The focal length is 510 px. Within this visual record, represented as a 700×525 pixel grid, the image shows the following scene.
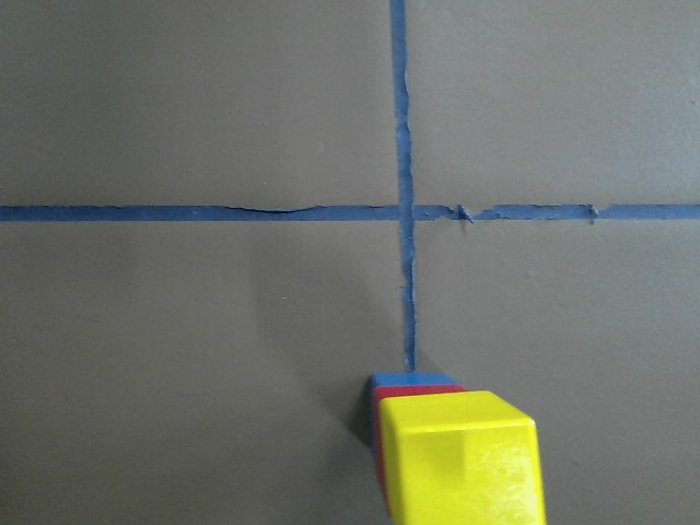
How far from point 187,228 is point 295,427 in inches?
5.68

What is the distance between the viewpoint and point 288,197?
0.33 meters

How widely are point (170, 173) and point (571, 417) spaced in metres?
0.31

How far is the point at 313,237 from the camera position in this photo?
32.9 centimetres

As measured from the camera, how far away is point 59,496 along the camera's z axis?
0.31m

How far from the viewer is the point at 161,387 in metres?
0.32

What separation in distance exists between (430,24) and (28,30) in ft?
0.85

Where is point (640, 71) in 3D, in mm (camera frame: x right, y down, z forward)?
(198, -132, 346)

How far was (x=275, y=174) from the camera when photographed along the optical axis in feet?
1.08

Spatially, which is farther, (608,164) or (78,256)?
(608,164)

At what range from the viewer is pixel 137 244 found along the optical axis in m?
0.32

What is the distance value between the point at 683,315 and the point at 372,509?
0.801ft

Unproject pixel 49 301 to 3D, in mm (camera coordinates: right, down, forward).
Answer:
(-188, 22, 317)

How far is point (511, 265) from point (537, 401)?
9.2 centimetres

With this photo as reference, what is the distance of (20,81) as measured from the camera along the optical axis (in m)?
0.32

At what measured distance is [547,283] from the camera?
33.8cm

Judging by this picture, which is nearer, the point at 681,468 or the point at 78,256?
the point at 78,256

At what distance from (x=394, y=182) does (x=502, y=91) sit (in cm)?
9.5

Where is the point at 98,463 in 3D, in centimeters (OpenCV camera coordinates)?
(-15.6, 12.3, 31.5)

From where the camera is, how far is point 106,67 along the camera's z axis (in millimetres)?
324

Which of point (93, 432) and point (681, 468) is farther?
point (681, 468)
